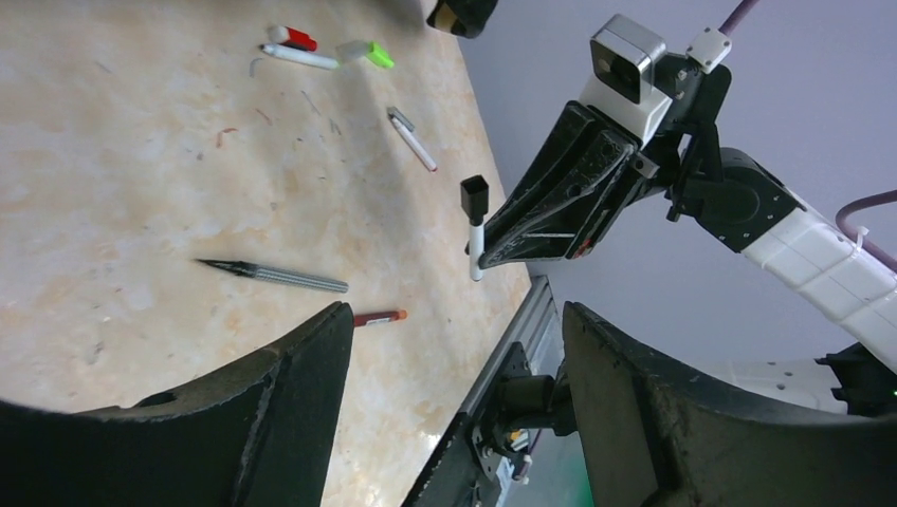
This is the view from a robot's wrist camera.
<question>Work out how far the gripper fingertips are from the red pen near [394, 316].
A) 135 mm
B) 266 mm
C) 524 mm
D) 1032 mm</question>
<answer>B) 266 mm</answer>
